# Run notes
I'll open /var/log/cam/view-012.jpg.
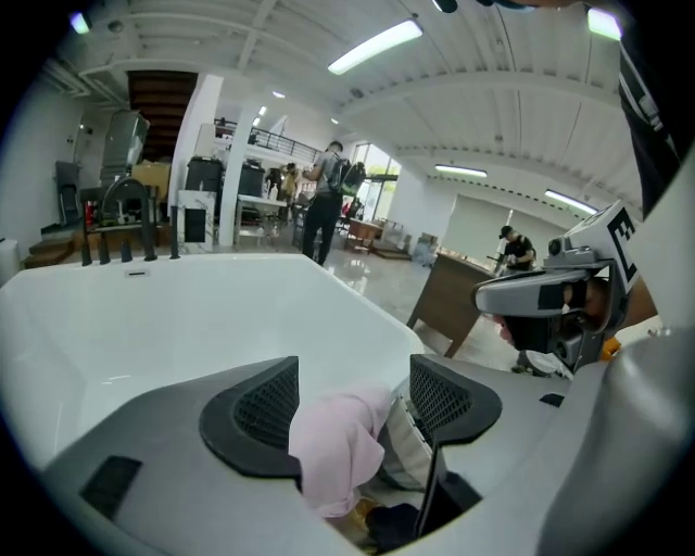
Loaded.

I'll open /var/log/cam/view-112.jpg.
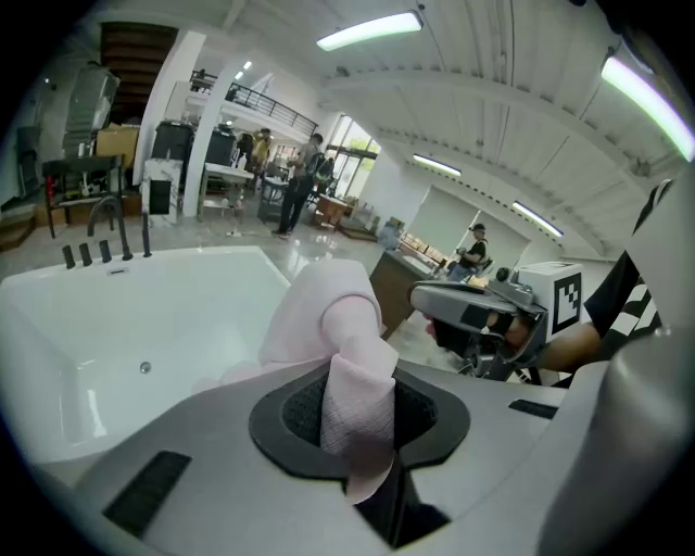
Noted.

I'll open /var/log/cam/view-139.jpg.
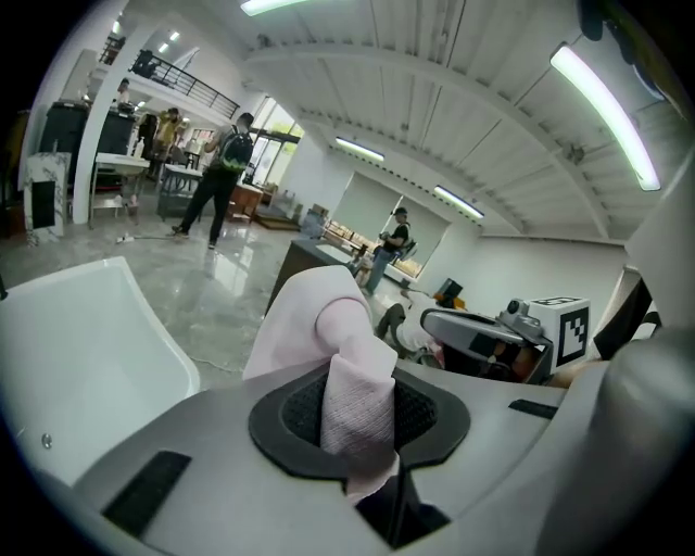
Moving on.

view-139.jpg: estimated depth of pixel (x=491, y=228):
396 cm
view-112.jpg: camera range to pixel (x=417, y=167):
481 cm
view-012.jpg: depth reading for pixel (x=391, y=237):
609 cm
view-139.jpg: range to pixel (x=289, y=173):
507 cm
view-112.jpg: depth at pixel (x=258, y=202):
294 cm
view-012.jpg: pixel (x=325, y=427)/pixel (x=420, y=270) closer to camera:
Pixel (x=325, y=427)
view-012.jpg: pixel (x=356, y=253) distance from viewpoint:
398 cm
